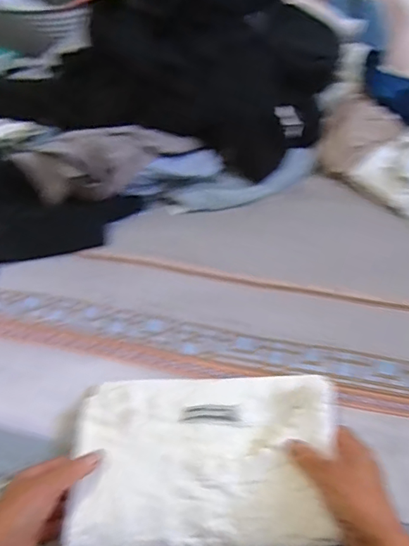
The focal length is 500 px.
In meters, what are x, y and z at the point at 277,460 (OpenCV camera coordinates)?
(0.072, 0.184, 0.473)

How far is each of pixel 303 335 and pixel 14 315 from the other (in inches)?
15.31

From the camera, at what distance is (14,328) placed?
2.160ft

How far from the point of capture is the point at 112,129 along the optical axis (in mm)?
865

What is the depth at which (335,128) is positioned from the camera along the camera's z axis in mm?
922

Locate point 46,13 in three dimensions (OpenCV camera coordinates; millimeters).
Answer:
(-608, -1002, 2083)

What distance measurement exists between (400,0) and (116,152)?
0.819 m

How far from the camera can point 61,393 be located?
583 millimetres

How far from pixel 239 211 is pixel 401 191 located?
0.272 metres

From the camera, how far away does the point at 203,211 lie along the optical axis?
32.90 inches

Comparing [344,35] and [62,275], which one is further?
[344,35]

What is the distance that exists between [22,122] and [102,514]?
2.439 feet

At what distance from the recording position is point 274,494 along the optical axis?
452 mm

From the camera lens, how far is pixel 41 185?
2.694ft

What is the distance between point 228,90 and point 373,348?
47.5cm

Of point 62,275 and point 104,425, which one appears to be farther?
point 62,275

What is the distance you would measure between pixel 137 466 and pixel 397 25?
3.756 feet

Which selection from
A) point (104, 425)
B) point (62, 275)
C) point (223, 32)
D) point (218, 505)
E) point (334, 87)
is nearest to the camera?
point (218, 505)

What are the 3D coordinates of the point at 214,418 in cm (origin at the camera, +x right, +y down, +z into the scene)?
(1.1, 15.7, 52.9)

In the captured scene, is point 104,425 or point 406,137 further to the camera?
point 406,137

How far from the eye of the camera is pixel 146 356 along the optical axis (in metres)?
0.613

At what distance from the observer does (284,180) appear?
2.879ft

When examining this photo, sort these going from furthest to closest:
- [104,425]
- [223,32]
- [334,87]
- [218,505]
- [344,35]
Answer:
[344,35]
[334,87]
[223,32]
[104,425]
[218,505]
